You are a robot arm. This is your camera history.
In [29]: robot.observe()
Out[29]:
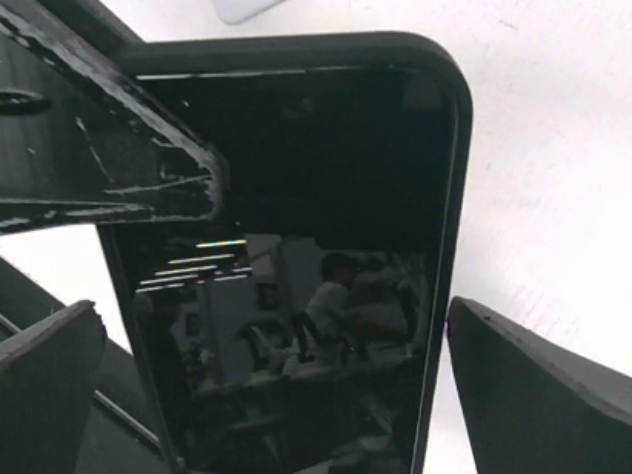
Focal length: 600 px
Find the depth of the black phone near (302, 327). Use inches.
Around 5.6 in
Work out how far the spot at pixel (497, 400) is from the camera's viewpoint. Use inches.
Around 4.6 in
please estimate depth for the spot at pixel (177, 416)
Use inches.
Around 6.3 in
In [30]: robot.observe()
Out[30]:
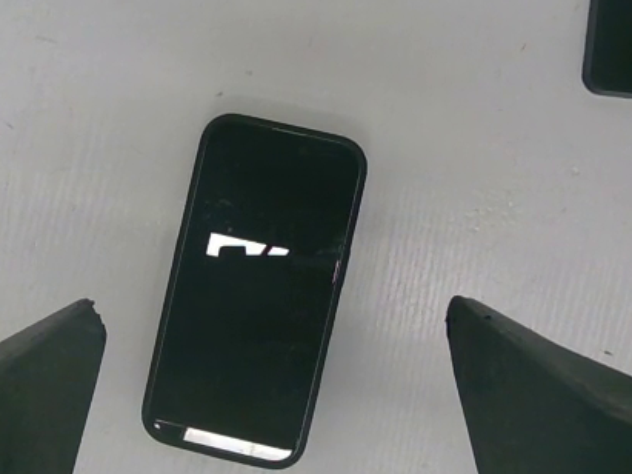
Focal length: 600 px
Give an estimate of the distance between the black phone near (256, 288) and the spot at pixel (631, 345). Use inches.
Around 6.9 in
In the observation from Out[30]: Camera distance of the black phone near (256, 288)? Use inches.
Around 10.4 in
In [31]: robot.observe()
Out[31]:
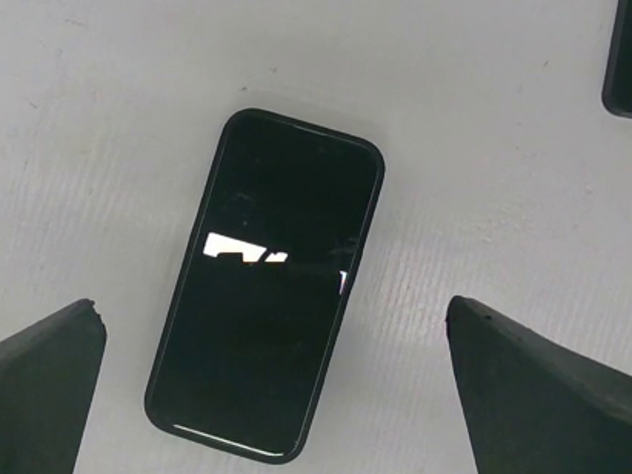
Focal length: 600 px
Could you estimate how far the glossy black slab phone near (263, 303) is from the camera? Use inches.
Around 10.5 in
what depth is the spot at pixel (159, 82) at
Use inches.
Around 10.9 in
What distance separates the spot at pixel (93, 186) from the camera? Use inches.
Around 10.8 in
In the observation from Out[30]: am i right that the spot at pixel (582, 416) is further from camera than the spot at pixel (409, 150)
No
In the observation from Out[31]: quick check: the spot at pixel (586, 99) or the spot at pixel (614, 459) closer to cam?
The spot at pixel (614, 459)
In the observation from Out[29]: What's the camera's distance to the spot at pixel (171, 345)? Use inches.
Around 5.7 in
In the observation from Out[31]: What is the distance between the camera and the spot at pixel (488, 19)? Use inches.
Around 11.2 in
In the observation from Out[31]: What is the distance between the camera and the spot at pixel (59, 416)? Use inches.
Around 4.7 in
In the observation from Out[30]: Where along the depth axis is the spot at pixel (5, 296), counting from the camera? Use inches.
Around 10.7 in
